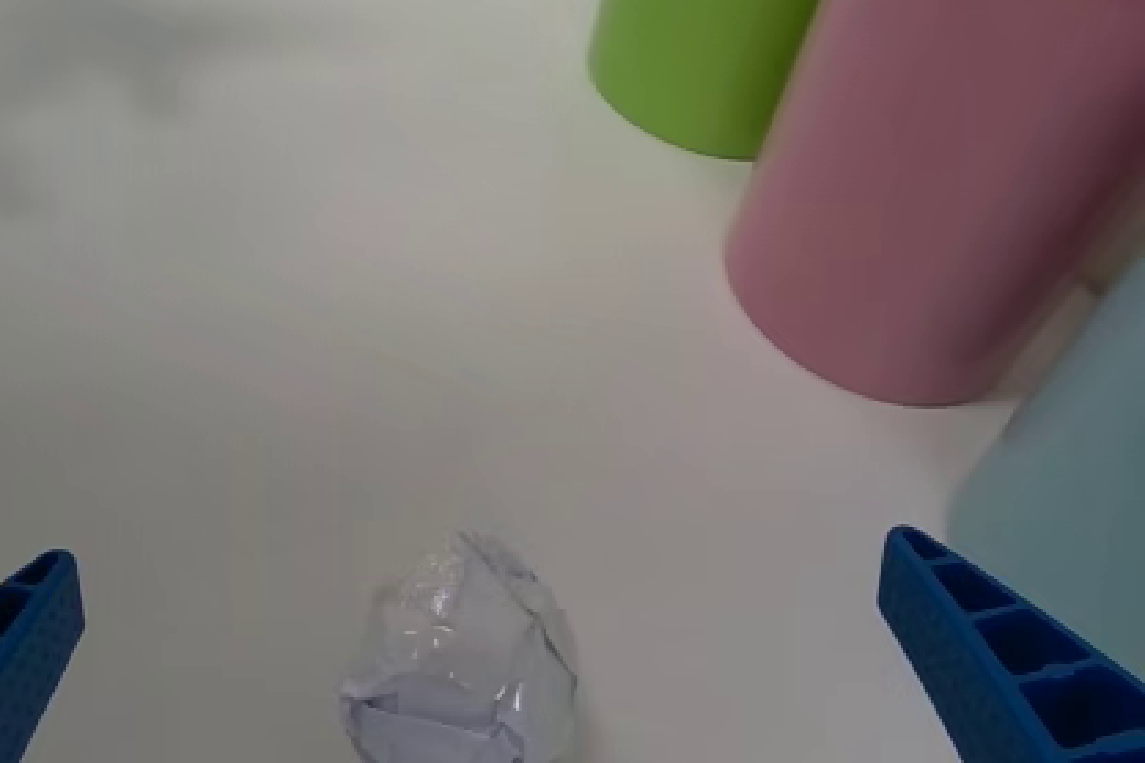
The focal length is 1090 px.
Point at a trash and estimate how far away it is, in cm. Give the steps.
Location: (468, 679)
Opposite edges: (348, 729), (572, 645)
Span in pixels = √((572 − 348)² + (729 − 645)²) = 239 px
Actual span ≈ 7.0 cm
Distance = focal length × actual span / span in pixels = 1090 × 7.0 / 239 = 31.9 cm
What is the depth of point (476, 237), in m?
0.523
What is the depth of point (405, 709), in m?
0.297
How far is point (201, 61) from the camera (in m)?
0.589
